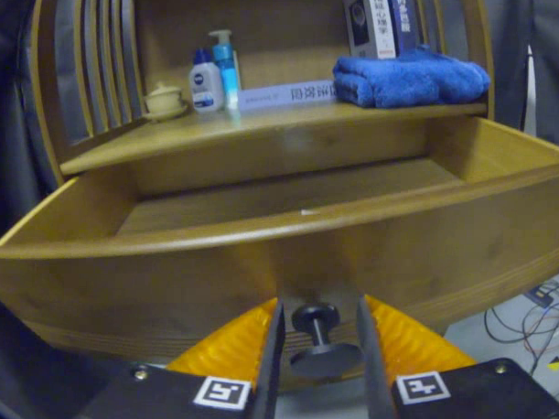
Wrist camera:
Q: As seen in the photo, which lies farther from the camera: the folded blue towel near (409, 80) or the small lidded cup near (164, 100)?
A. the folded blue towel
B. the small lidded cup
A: B
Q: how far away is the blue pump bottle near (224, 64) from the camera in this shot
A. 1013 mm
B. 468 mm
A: B
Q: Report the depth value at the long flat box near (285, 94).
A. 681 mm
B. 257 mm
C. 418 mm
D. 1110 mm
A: C
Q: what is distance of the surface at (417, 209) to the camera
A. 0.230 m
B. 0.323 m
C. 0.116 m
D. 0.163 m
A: C
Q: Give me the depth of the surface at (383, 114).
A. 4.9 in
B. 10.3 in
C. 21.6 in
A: B
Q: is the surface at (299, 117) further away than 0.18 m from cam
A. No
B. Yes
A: B
